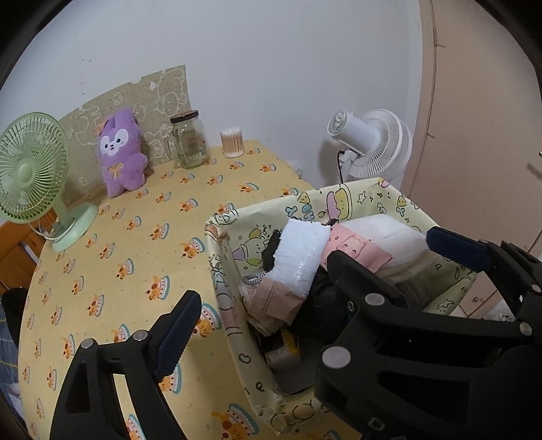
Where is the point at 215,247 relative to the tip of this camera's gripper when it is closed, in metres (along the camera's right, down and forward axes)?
(-0.040, -0.027, 0.014)

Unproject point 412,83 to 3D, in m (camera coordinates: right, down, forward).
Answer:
(0.689, -0.758, 0.641)

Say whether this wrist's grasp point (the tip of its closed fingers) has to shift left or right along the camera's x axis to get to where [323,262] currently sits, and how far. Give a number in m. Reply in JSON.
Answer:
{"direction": "right", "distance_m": 0.039}

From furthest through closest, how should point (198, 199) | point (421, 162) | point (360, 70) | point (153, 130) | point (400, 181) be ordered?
point (400, 181), point (421, 162), point (360, 70), point (153, 130), point (198, 199)

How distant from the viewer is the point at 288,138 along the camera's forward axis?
2.160 ft

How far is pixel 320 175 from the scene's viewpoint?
2.703ft

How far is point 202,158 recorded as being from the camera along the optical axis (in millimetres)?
475

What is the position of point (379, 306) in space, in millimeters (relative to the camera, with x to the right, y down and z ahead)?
(36, 24, 61)

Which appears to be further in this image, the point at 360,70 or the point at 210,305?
the point at 360,70

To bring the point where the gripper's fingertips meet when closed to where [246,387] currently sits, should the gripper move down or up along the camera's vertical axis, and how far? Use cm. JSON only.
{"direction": "down", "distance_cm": 3.6}

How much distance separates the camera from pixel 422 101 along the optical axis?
0.66m

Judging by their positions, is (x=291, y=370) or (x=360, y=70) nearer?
(x=291, y=370)

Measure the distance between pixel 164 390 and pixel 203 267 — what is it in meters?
0.16

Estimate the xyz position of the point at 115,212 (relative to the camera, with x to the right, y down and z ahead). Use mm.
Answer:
(-356, -55, 371)

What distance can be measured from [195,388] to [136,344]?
0.14 meters

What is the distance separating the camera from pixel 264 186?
386 millimetres

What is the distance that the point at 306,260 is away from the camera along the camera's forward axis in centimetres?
14.7

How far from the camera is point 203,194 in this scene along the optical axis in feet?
1.25

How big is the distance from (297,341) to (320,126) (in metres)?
0.73

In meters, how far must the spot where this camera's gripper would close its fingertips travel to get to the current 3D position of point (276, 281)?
0.01

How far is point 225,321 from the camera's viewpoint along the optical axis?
105mm

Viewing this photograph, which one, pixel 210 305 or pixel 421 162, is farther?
pixel 421 162

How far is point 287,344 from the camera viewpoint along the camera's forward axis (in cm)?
13.1

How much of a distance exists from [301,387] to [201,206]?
316 mm

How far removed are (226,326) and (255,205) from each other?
0.340ft

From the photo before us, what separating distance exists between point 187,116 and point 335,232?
0.43 meters

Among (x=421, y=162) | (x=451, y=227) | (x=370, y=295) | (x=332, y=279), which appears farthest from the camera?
(x=421, y=162)
